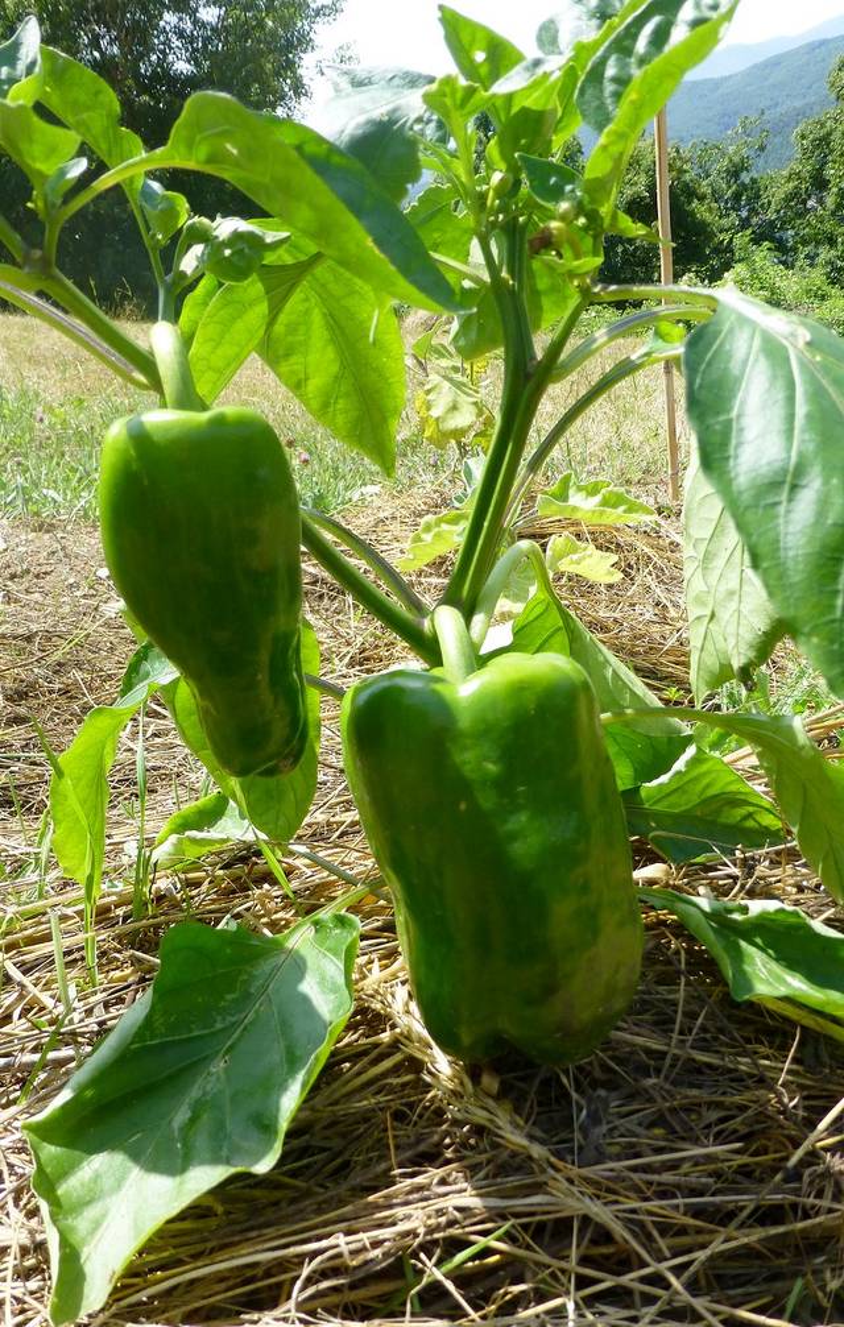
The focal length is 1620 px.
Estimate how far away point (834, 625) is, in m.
0.371
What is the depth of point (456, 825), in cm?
45.7
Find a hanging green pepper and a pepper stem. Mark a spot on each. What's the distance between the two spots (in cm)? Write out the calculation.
Hanging green pepper: at (497, 851), depth: about 45.5 cm
Pepper stem: at (174, 368), depth: about 44.5 cm
Difference in the image plane: about 16.1 cm
Depth difference = 45.5 - 44.5 = 1.0 cm
Distance = sqrt(difference in the image plane^2 + depth difference^2) = sqrt(16.1^2 + 1.0^2) = 16.1 cm
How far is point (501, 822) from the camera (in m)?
0.454
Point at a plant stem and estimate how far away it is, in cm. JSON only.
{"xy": [503, 432], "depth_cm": 50.2}
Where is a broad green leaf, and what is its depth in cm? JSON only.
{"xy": [305, 193], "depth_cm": 37.8}
